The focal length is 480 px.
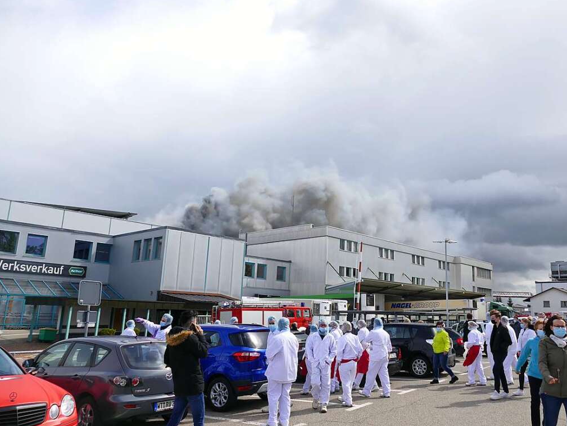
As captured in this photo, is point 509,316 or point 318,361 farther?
point 509,316

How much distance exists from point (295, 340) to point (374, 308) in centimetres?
2374

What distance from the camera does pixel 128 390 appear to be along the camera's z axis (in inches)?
277

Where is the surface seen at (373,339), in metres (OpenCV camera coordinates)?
(2.13, 2.99, 11.29)

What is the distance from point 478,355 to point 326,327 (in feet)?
16.6

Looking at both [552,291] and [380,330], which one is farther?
[552,291]

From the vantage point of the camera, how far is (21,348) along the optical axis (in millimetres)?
22764

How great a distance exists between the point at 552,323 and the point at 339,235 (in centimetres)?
3962

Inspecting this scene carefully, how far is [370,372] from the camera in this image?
36.7 ft

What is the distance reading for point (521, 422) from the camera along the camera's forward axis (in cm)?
821

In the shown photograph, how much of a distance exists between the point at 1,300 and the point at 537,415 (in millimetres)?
28395

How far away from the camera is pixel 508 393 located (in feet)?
35.6

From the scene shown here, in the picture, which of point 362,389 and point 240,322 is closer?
point 362,389

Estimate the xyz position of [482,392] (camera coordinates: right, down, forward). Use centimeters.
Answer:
(482, 435, 1153)

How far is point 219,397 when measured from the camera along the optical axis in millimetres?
9254

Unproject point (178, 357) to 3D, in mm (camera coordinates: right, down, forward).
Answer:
(-1354, 1864, 6139)

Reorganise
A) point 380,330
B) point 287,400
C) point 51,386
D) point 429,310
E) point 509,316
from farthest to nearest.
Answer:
point 509,316
point 429,310
point 380,330
point 287,400
point 51,386

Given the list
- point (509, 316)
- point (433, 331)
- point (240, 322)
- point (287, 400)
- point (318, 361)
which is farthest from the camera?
point (509, 316)

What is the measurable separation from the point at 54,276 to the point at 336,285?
75.9 ft

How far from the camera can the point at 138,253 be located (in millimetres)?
31228

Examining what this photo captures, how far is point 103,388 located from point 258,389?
316cm

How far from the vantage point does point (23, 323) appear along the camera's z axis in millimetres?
28970

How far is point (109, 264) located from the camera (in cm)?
3357
